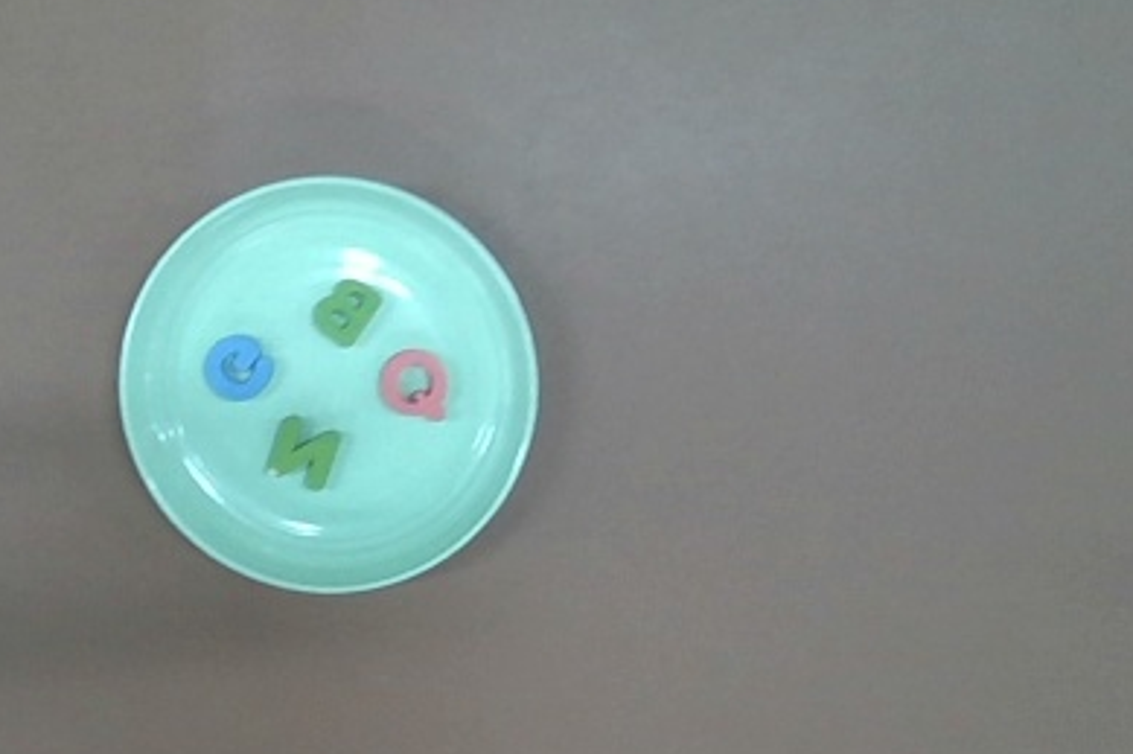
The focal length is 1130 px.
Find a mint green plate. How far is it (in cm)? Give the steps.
Pixel: (330, 382)
Opposite edges: (117, 385), (537, 385)
Span in the image = 537 − 117 = 420 px
Actual span ≈ 19.9 cm
Distance from the camera = focal length × actual span ÷ span in the image = 1130 × 19.9 ÷ 420 = 53.5 cm
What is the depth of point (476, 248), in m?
0.522
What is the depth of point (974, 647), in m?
0.587
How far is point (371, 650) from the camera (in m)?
0.592
